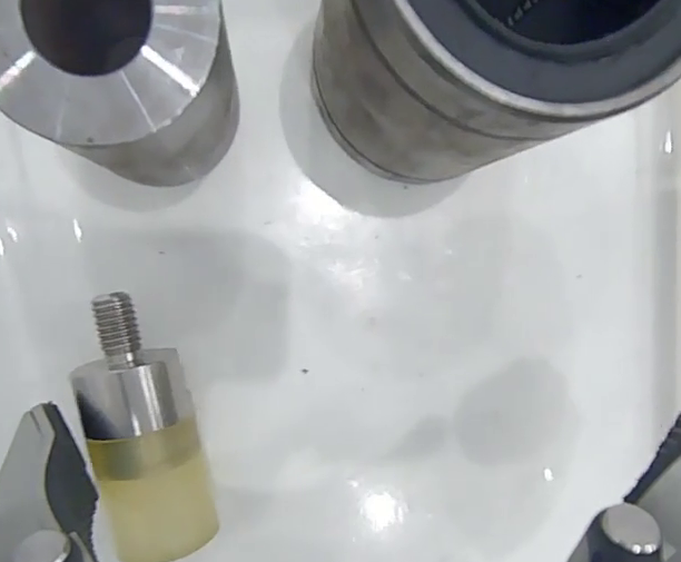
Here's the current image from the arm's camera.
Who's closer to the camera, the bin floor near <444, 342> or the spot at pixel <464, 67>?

The spot at pixel <464, 67>.

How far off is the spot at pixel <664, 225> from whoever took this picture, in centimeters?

14 centimeters.

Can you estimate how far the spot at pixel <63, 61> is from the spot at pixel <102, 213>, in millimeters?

49 millimeters.

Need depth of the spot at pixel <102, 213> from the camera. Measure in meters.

0.13 meters.

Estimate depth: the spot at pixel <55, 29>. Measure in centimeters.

9 centimeters.

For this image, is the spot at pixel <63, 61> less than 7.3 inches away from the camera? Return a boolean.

True

